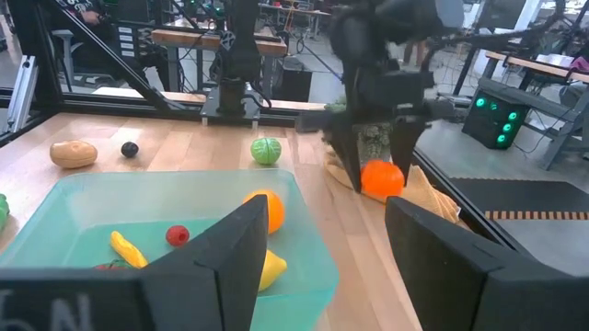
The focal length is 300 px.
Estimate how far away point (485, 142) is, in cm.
310.0
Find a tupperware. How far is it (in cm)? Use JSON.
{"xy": [55, 207], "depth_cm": 28.0}
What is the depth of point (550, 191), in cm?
235.3
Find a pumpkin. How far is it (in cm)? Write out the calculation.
Pixel: (381, 178)
Endpoints: (361, 180), (403, 180)
Size in pixels = 403 - 361 = 42 px
True size ≈ 4.8 cm
Distance = focal length × true size / size in pixels = 300 × 4.8 / 42 = 34.3 cm
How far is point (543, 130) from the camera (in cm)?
311.0
